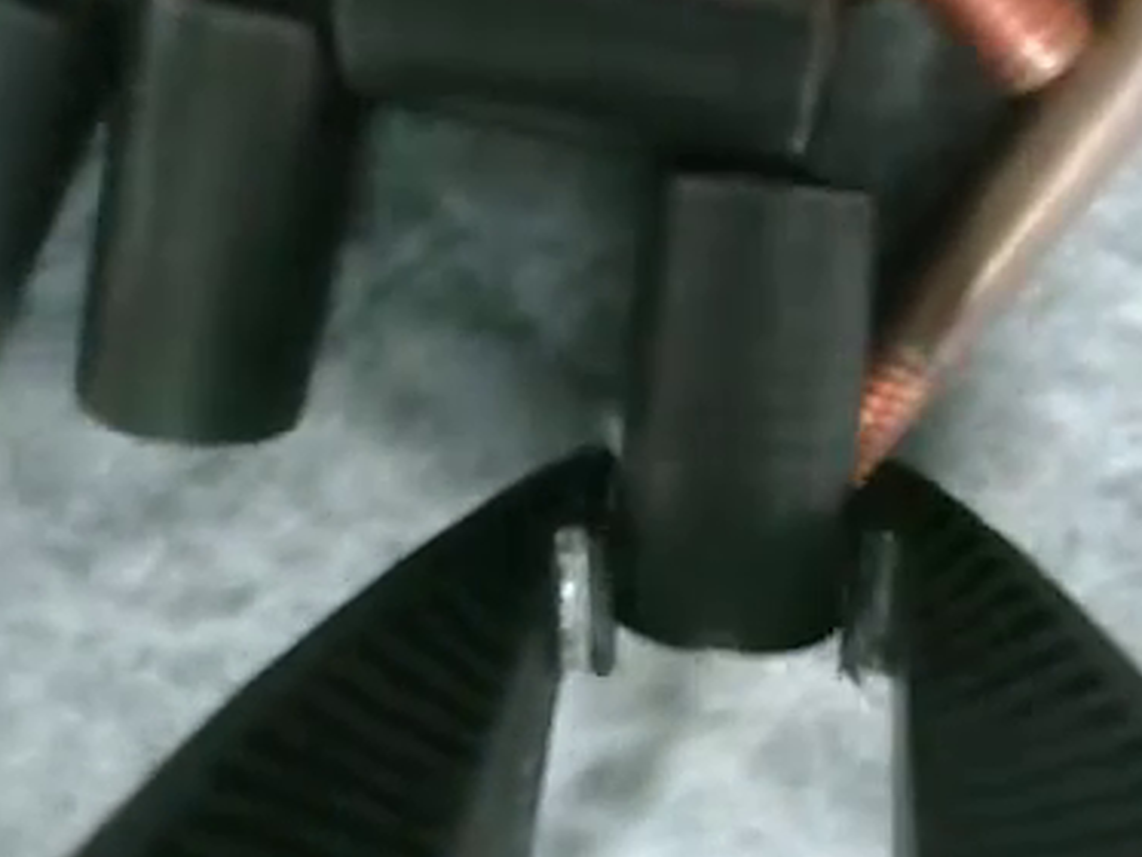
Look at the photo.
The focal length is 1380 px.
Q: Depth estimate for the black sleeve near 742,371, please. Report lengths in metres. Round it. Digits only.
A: 0.10
